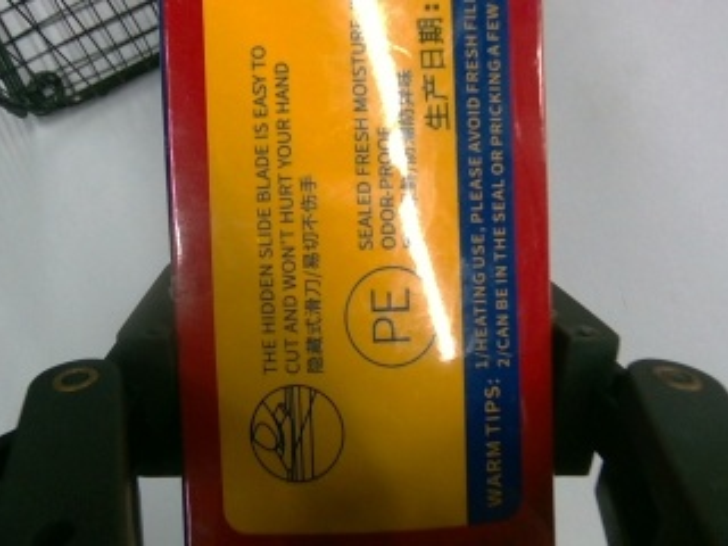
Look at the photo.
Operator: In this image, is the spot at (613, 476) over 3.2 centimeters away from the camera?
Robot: Yes.
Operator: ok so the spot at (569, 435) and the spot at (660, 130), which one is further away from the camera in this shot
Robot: The spot at (660, 130) is further.
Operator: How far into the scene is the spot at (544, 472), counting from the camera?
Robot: About 8 centimeters.
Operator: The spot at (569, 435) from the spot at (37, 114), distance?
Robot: Roughly 24 centimeters in a straight line.
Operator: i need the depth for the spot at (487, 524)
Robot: Around 8 centimeters.
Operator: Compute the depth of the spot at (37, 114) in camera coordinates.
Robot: 21 centimeters or so.
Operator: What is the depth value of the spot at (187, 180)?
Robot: The depth is 7 centimeters.
